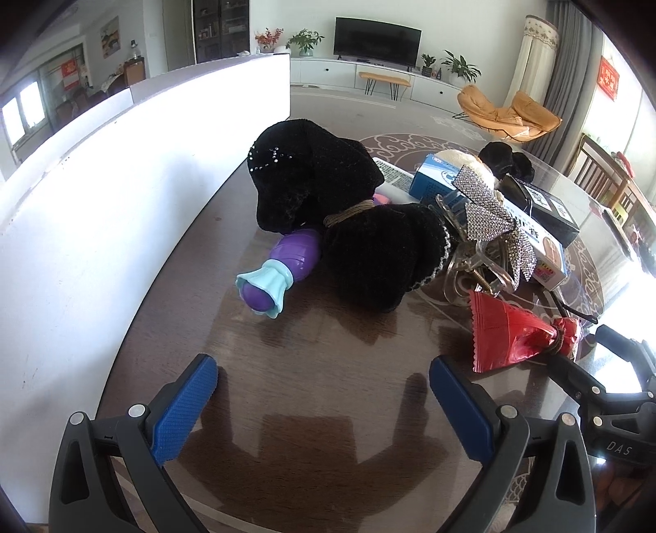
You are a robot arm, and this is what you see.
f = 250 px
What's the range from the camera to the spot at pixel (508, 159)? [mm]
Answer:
I'd estimate 202 mm.
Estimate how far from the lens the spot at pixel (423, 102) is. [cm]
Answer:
Close to 194.0 cm.
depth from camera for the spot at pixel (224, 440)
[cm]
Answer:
Roughly 9.3 cm from the viewpoint.
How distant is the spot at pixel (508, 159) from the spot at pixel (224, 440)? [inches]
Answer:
Somewhere around 13.9 in.
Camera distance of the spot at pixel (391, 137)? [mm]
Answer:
Around 278 mm.
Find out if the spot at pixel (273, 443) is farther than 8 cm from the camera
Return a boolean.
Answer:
true
